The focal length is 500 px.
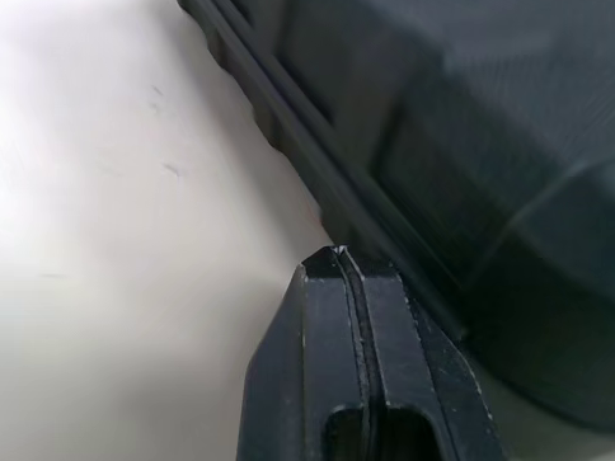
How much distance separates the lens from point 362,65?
9.0 cm

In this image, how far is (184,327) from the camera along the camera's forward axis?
0.10 metres

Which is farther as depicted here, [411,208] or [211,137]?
[211,137]

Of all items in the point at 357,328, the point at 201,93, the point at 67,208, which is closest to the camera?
the point at 357,328

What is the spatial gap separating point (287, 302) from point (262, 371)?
0.044 feet

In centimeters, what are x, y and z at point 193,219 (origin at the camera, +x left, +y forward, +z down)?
(2.9, 12.6, -0.3)

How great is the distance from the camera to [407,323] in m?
0.07

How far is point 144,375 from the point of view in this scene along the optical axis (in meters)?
0.10

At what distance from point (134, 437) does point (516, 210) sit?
74mm

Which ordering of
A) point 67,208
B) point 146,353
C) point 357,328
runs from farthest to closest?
1. point 67,208
2. point 146,353
3. point 357,328

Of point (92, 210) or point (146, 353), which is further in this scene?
point (92, 210)

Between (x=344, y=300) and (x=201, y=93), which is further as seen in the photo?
(x=201, y=93)

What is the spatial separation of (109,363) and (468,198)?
0.07m

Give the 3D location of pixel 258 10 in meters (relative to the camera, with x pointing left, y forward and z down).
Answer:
(0.012, 0.124, -0.054)

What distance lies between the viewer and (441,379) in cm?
6.2

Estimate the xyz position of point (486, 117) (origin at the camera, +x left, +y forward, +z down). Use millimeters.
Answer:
(-26, 73, -16)

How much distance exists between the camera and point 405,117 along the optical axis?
81 mm

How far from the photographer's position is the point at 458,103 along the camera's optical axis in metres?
0.08

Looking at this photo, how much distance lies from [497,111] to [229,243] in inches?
2.79

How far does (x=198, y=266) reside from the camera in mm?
116

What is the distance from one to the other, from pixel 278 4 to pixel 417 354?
85 mm

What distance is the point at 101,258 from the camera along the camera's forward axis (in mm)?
114

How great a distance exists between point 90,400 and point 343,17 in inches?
3.42
